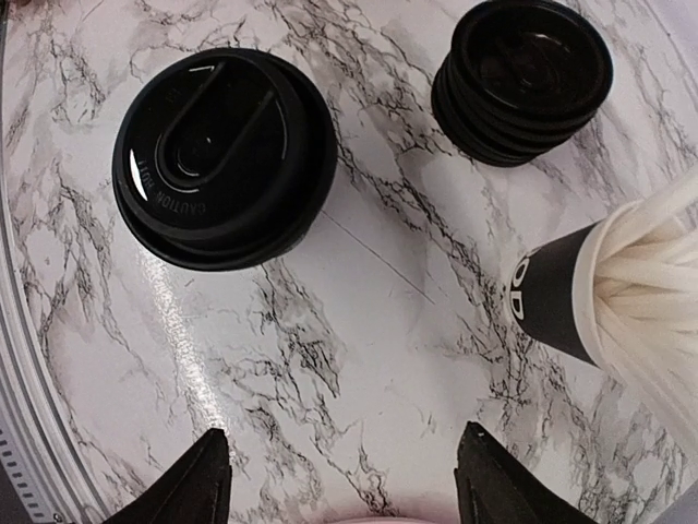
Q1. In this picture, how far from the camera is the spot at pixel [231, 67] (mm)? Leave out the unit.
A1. 115

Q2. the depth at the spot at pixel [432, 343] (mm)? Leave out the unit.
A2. 236

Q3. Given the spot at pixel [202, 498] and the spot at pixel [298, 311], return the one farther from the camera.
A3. spot at pixel [298, 311]

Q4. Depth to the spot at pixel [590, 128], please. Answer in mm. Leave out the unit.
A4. 251

